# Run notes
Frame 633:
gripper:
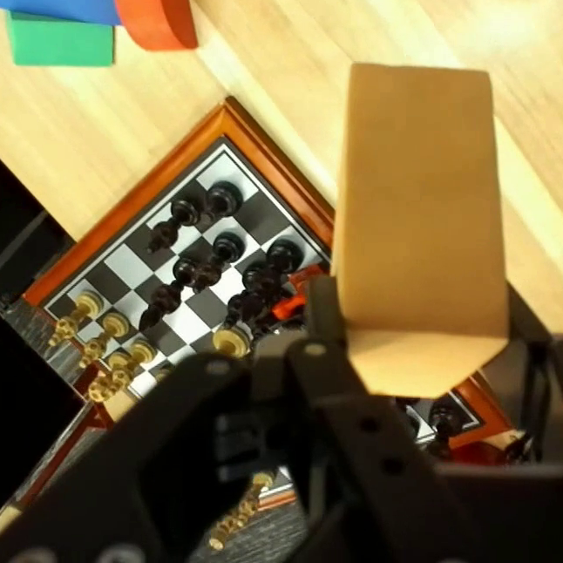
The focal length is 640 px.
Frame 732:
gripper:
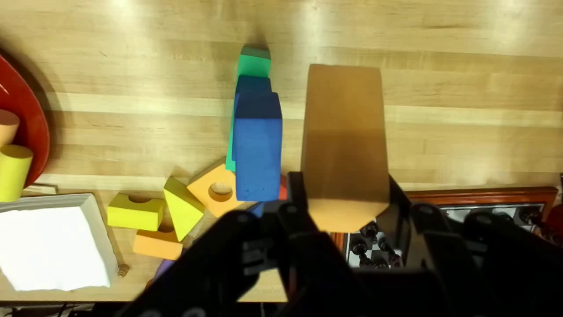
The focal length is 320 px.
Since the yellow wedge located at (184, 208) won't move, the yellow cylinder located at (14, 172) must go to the right in the image to meet it.
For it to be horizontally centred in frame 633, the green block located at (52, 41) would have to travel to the right.
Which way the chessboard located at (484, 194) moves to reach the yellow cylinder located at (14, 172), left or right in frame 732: left.
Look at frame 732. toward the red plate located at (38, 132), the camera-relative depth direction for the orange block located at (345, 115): farther
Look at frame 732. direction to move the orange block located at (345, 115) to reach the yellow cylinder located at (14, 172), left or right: left
